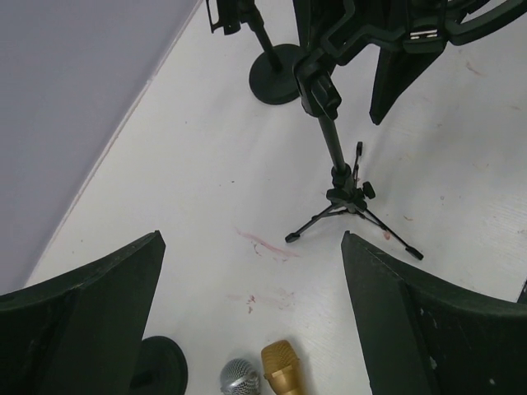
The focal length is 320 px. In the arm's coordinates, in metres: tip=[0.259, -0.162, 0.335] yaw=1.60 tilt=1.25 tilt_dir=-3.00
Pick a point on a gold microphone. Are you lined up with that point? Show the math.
Gold microphone: at (281, 361)
Spot straight below the gripper: (339, 293)
Gap right in the image: about -0.072 m
Gap up in the image: about -0.081 m
Image right, in the arm's axes = (cos(yaw), sin(yaw)) = (cos(1.60), sin(1.60)) = (-0.029, 1.000)
Image up, in the arm's axes = (-sin(yaw), cos(yaw)) = (-1.000, -0.029)
Move = gap right * image right + gap up * image up = -0.072 * (-0.029, 1.000) + (-0.081) * (-1.000, -0.029) = (0.083, -0.070) m
New position = tip + move = (0.259, -0.162) + (0.083, -0.070) = (0.342, -0.232) m
Distance to move = sqrt(0.083^2 + (-0.070)^2) = 0.109 m
Lined up (within 0.02 m)? 0.109 >= 0.02, so no
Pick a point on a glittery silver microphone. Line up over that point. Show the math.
Glittery silver microphone: at (239, 378)
Spot straight below the gripper: (339, 293)
Gap right in the image: about -0.126 m
Gap up in the image: about -0.101 m
Image right, in the arm's axes = (cos(yaw), sin(yaw)) = (cos(1.60), sin(1.60)) = (-0.029, 1.000)
Image up, in the arm's axes = (-sin(yaw), cos(yaw)) = (-1.000, -0.029)
Move = gap right * image right + gap up * image up = -0.126 * (-0.029, 1.000) + (-0.101) * (-1.000, -0.029) = (0.105, -0.123) m
New position = tip + move = (0.259, -0.162) + (0.105, -0.123) = (0.364, -0.285) m
Distance to move = sqrt(0.105^2 + (-0.123)^2) = 0.162 m
Lined up already (within 0.02 m)? 0.162 >= 0.02, so no
